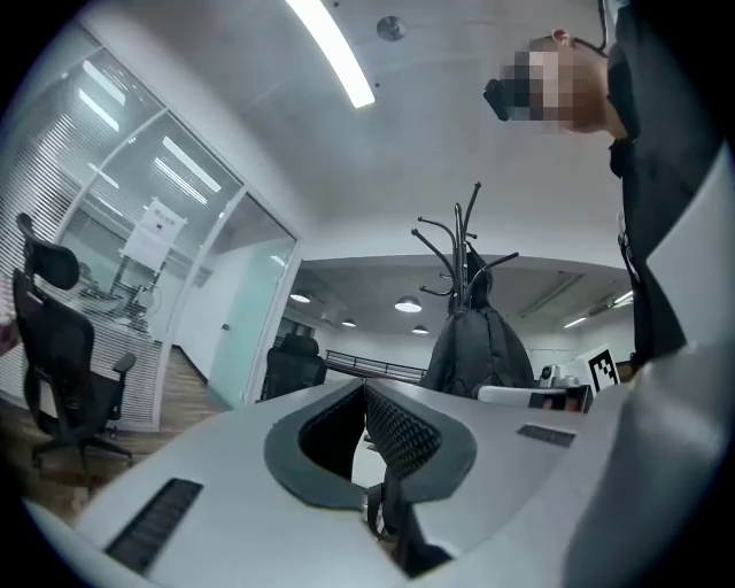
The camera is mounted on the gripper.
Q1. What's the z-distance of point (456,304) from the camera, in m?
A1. That's 0.49 m.

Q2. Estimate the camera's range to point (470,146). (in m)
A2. The camera is 1.57 m from point (470,146).

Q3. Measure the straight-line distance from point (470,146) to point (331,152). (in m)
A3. 1.77 m

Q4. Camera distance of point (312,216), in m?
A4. About 2.27 m from the camera.

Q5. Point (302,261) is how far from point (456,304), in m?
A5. About 2.10 m apart.

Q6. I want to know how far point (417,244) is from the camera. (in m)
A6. Somewhere near 1.77 m.

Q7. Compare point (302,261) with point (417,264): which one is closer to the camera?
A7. That's point (417,264).

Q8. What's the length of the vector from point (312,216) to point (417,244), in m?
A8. Best guess: 1.49 m.

